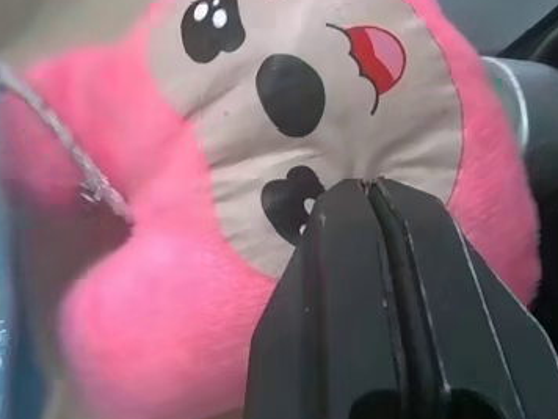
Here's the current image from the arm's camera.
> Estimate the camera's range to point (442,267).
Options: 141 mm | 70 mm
70 mm
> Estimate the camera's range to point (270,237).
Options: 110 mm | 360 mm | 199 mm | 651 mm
110 mm
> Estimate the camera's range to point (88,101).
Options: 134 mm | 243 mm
134 mm
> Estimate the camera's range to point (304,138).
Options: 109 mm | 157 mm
109 mm
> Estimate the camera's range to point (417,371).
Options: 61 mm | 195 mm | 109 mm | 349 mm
61 mm
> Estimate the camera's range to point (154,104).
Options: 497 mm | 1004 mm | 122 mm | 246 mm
122 mm
